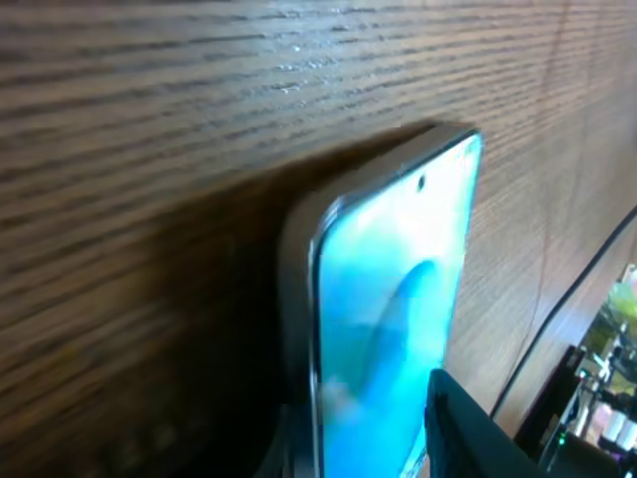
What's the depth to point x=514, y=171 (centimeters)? Approximately 15.8cm.
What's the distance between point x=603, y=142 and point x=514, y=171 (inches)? Approximately 5.8in.
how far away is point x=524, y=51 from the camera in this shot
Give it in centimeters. Approximately 12.9cm.
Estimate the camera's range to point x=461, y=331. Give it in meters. Approximately 0.174m.
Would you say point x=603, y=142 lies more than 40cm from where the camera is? No.
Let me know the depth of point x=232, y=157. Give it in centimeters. Approximately 6.8cm.
